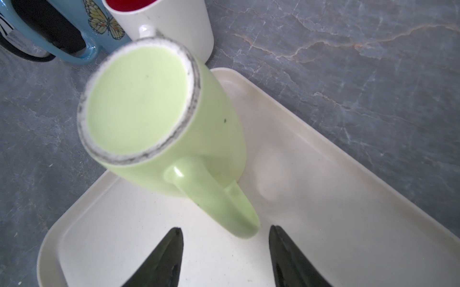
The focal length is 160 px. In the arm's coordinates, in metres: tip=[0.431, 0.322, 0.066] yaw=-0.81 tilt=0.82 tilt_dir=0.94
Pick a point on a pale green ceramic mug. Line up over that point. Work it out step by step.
Pale green ceramic mug: pixel (160, 129)
Going straight down, the gripper lands at: (236, 223)
Gap right in the picture ≈ -0.017 m
Gap up in the picture ≈ 0.041 m
Picture right, in the arm's axes = (cos(yaw), sin(yaw)) = (cos(-0.81), sin(-0.81)) = (0.689, -0.724)
Picture up, in the arm's axes = (-sin(yaw), cos(yaw)) = (0.724, 0.689)
Move = gap right * picture right + gap up * picture up = -0.017 * (0.689, -0.724) + 0.041 * (0.724, 0.689) = (0.018, 0.041) m
Goal = tip + move = (0.431, 0.322) + (0.018, 0.041) = (0.449, 0.363) m
Length of the move = sqrt(0.018^2 + 0.041^2) = 0.045 m
Lined up before moving (within 0.02 m)? 0.045 >= 0.02, so no
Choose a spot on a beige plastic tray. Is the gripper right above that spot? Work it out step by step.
Beige plastic tray: pixel (369, 240)
Going straight down, the gripper lands at: (236, 223)
Gap right in the picture ≈ 0.101 m
Gap up in the picture ≈ -0.008 m
Picture right, in the arm's axes = (cos(yaw), sin(yaw)) = (cos(-0.81), sin(-0.81)) = (0.689, -0.724)
Picture up, in the arm's axes = (-sin(yaw), cos(yaw)) = (0.724, 0.689)
Move = gap right * picture right + gap up * picture up = 0.101 * (0.689, -0.724) + (-0.008) * (0.724, 0.689) = (0.064, -0.079) m
Goal = tip + move = (0.431, 0.322) + (0.064, -0.079) = (0.495, 0.243) m
Length of the move = sqrt(0.064^2 + (-0.079)^2) = 0.102 m
Lined up (within 0.02 m)? 0.102 >= 0.02, so no
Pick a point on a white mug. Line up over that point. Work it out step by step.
White mug: pixel (178, 18)
Going straight down, the gripper lands at: (236, 223)
Gap right in the picture ≈ -0.040 m
Gap up in the picture ≈ 0.155 m
Picture right, in the arm's axes = (cos(yaw), sin(yaw)) = (cos(-0.81), sin(-0.81)) = (0.689, -0.724)
Picture up, in the arm's axes = (-sin(yaw), cos(yaw)) = (0.724, 0.689)
Move = gap right * picture right + gap up * picture up = -0.040 * (0.689, -0.724) + 0.155 * (0.724, 0.689) = (0.085, 0.136) m
Goal = tip + move = (0.431, 0.322) + (0.085, 0.136) = (0.516, 0.458) m
Length of the move = sqrt(0.085^2 + 0.136^2) = 0.160 m
Lined up before moving (within 0.02 m)? 0.160 >= 0.02, so no
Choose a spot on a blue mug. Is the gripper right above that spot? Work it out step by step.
Blue mug: pixel (104, 35)
Going straight down, the gripper lands at: (236, 223)
Gap right in the picture ≈ -0.158 m
Gap up in the picture ≈ 0.199 m
Picture right, in the arm's axes = (cos(yaw), sin(yaw)) = (cos(-0.81), sin(-0.81)) = (0.689, -0.724)
Picture up, in the arm's axes = (-sin(yaw), cos(yaw)) = (0.724, 0.689)
Move = gap right * picture right + gap up * picture up = -0.158 * (0.689, -0.724) + 0.199 * (0.724, 0.689) = (0.035, 0.252) m
Goal = tip + move = (0.431, 0.322) + (0.035, 0.252) = (0.466, 0.574) m
Length of the move = sqrt(0.035^2 + 0.252^2) = 0.254 m
Lined up (within 0.02 m)? 0.254 >= 0.02, so no
